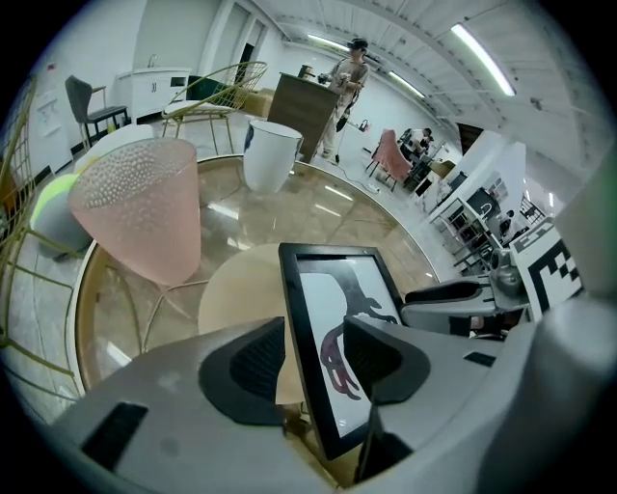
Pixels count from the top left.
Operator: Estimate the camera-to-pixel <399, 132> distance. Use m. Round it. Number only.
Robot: 3.6
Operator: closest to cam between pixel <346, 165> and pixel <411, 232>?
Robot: pixel <411, 232>
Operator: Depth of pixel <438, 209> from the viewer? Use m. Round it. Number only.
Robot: 2.5
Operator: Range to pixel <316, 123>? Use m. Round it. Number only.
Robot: 0.9
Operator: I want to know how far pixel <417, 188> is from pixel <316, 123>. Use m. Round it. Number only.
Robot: 3.1
